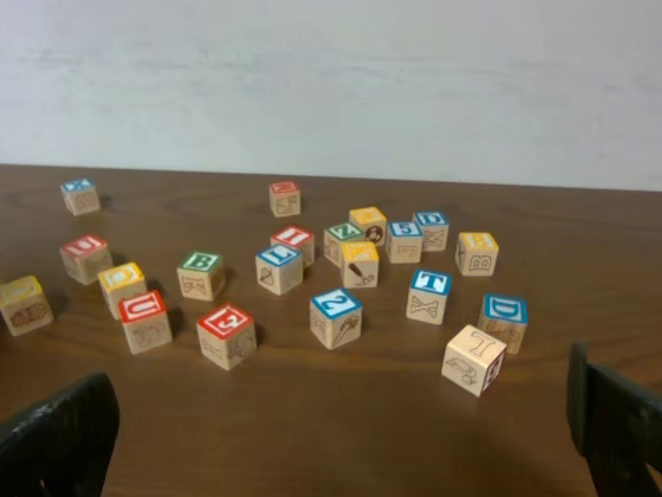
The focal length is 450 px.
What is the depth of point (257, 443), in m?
0.272
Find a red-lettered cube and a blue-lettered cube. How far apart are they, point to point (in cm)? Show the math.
Red-lettered cube: at (225, 326), depth ≈ 31.4 cm
Blue-lettered cube: at (336, 310), depth ≈ 33.1 cm
Offset in the image plane ≈ 7.8 cm
Depth offset = 33.1 − 31.4 = 1.7 cm
Total distance = √(offset in the image plane² + depth offset²) = √(7.8² + 1.7²) = 8.0 cm
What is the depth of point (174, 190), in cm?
57.2
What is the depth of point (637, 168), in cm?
59.3
